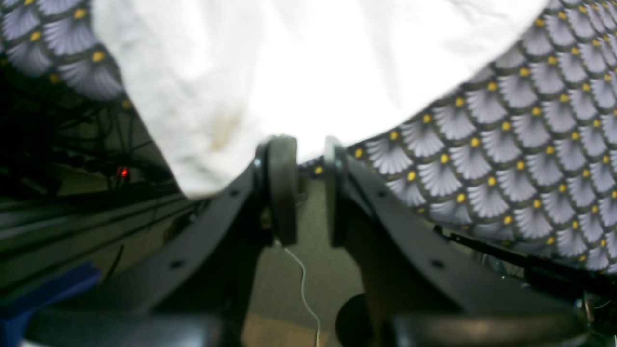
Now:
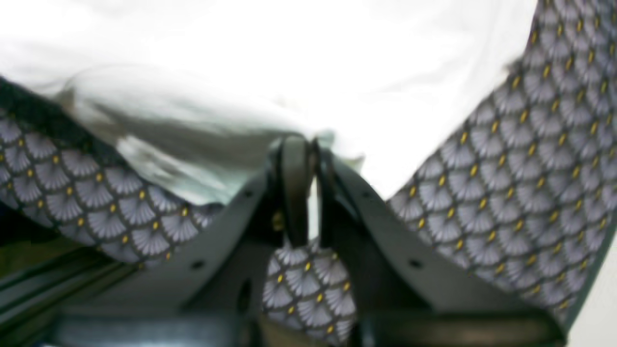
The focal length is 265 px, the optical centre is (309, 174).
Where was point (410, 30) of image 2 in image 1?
out of view
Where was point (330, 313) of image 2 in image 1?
[457, 181]
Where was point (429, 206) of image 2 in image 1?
[556, 40]
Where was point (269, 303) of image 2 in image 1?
[381, 172]
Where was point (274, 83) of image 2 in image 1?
out of view
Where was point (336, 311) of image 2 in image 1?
[464, 177]
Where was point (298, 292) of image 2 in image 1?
[416, 154]
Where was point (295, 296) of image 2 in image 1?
[413, 160]
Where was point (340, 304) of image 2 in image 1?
[468, 168]
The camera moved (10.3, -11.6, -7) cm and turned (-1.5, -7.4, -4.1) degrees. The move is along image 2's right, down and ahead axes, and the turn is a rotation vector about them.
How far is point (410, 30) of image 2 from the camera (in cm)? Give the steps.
In image 1: out of view, so can't triangulate
Estimated depth ≈ 20.9 cm
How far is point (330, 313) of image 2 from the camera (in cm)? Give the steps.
In image 1: (457, 181)
Lens distortion: small
With the camera's turn undone = (457, 181) rotated by (1.5, 7.4, 4.1) degrees = (505, 187)
Shift in x = 505 - 330 = 175 px
Pixels from centre = 505 - 309 = 196 px
Depth = (focal length * move right - pixels from centre * move ahead) / shift = (265 * 10.3 - 196 * (-7)) / 175 = (2729.5 - (-1372)) / 175 = 4101.5 / 175 = 23.4 cm
